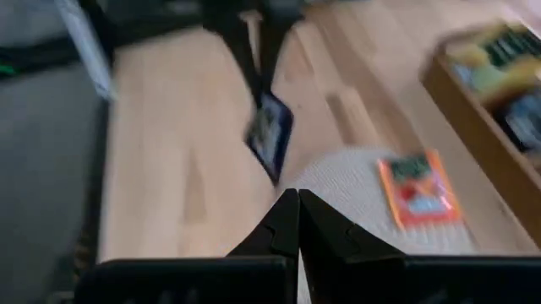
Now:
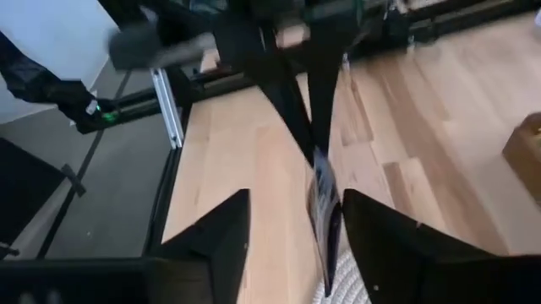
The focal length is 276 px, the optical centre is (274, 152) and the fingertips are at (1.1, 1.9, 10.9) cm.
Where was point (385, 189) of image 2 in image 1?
[329, 116]
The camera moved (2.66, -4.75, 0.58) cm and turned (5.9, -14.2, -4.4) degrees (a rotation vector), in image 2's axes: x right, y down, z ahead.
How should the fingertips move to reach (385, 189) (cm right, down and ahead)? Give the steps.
In image 1: (329, 116)
Lens distortion: small
Corrected for the turn = (329, 116) rotated by (-5.9, 14.2, 4.4) degrees = (406, 150)
Shift in y = 150 - 189 = -39 px
Pixels from centre = 150 - 152 = -2 px
Depth = (focal length × move down - pixels from centre × move ahead) / shift = (276 × (-4.75) - (-2) × 0.58) / (-39) = (-1311 - (-1.16)) / (-39) = -1309.84 / (-39) = 33.6 cm
Right of the camera ≈ 13.7 cm
Down from the camera ≈ 4.6 cm
Offset = (right, down, depth) - fingertips = (13.7, 4.6, 33.6) - (1.1, 1.9, 10.9) = (12.6, 2.7, 22.7) cm
Between the fingers? no
